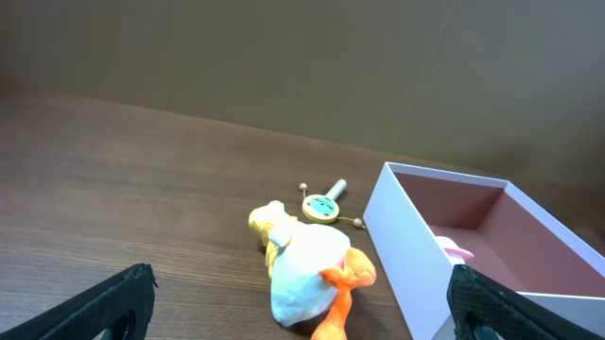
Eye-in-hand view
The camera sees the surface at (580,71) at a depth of 576 millimetres.
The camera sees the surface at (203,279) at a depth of 286 millimetres.
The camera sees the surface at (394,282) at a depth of 324 millimetres.
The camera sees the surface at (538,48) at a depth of 551 millimetres.
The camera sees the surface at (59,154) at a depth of 398 millimetres.
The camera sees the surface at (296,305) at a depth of 245 millimetres.
